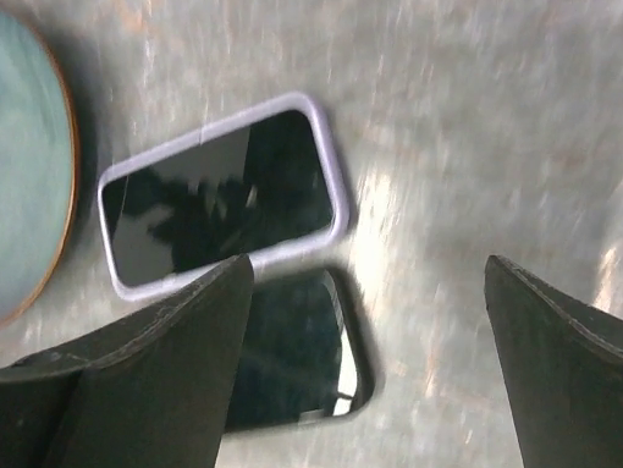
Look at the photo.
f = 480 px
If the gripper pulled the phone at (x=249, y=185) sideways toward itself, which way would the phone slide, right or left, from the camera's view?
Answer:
Right
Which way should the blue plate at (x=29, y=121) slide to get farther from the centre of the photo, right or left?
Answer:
Left
